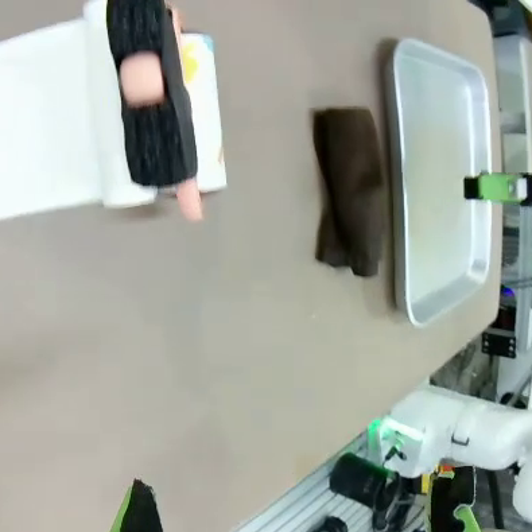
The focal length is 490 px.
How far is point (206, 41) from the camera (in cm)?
26.6
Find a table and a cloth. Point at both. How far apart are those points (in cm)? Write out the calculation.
Table: at (89, 350), depth ≈ 32.2 cm
Cloth: at (349, 189), depth ≈ 44.5 cm
Difference across the image ≈ 25.2 cm
Depth difference = 44.5 - 32.2 = 12.3 cm
Straight-line distance = √(difference across the image² + depth difference²) = √(25.2² + 12.3²) = 28.0 cm
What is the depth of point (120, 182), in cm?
22.4
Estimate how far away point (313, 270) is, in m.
0.468
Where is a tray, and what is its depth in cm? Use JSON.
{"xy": [442, 174], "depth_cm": 62.3}
